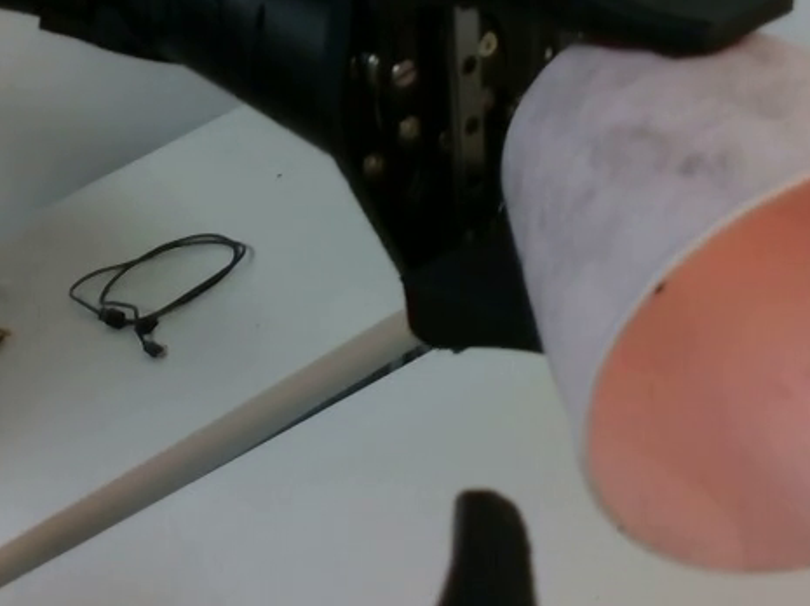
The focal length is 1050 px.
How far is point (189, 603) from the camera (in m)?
0.525
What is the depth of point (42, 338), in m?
0.835
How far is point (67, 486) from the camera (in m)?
0.643
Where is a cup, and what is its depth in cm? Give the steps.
Location: (627, 175)
Opposite edges: (703, 58), (703, 566)
Size in the image = 566 − 58 = 508 px
True size ≈ 7.9 cm
Distance = focal length × true size / size in the image = 1050 × 7.9 / 508 = 16.3 cm
